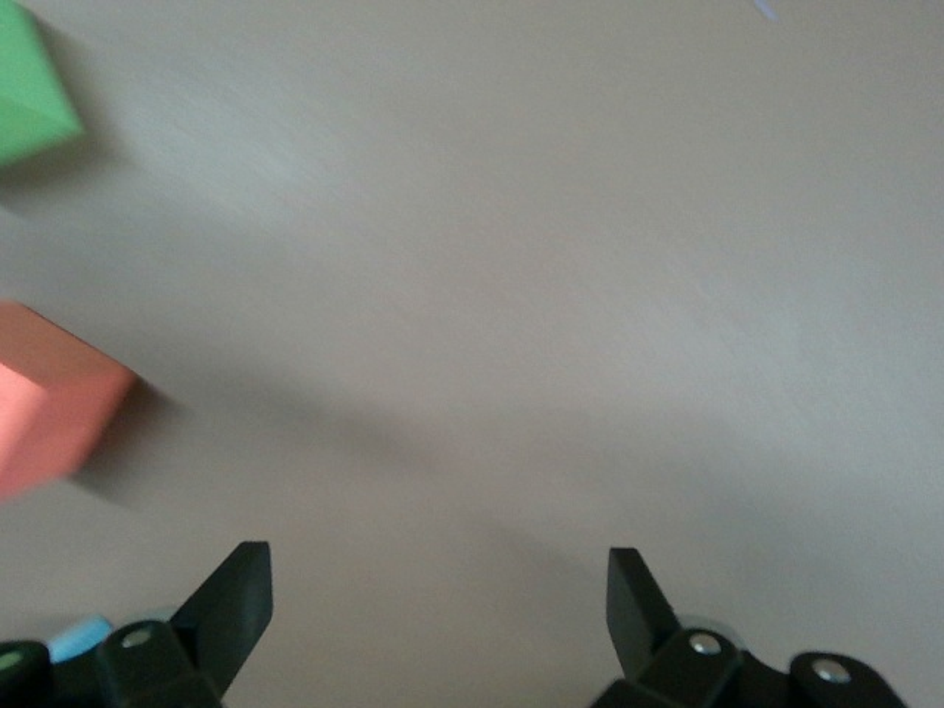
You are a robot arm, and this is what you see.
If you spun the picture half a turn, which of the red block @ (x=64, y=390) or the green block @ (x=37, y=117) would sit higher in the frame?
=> the red block
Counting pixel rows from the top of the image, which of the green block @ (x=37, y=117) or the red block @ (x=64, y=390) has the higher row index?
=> the red block
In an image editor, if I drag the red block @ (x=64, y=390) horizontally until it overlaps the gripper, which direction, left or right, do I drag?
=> right
